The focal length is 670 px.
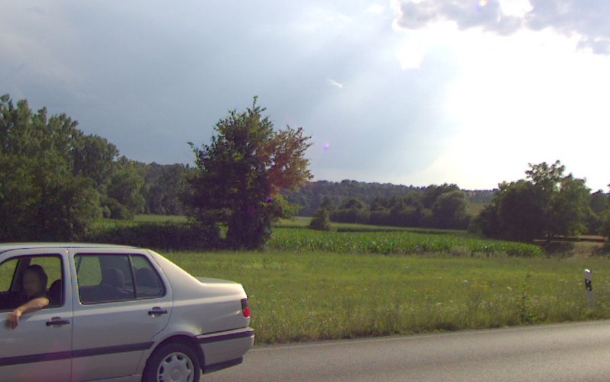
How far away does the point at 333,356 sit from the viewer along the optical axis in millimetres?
8727

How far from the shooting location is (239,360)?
6.46m

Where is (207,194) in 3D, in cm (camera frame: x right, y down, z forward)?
(-619, 21, 4210)

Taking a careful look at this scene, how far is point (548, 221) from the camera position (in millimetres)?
79672

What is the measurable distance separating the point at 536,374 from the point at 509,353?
1169 mm

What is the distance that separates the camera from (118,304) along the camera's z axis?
5604 millimetres

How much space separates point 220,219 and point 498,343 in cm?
3315

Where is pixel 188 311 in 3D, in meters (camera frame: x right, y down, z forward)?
(-1.06, 1.06, 6.01)

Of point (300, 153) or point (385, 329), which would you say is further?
point (300, 153)

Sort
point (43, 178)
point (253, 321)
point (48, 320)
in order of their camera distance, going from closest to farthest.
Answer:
point (48, 320) < point (253, 321) < point (43, 178)

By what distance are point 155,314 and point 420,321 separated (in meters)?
7.78

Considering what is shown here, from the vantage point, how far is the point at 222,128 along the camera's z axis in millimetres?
43627

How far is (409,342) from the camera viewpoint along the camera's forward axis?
399 inches

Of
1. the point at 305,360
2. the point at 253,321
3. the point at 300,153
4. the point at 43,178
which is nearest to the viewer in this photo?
the point at 253,321

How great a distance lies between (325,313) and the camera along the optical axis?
38.1 feet

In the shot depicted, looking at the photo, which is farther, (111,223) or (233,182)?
(233,182)

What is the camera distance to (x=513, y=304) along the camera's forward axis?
1434 centimetres

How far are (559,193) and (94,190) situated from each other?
193ft

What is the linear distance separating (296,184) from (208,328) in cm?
3787

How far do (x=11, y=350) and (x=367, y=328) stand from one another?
7.47 m

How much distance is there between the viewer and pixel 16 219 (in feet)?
121

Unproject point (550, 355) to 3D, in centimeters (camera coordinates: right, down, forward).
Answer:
(324, 213, 946)

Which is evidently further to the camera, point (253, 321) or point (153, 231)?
point (153, 231)
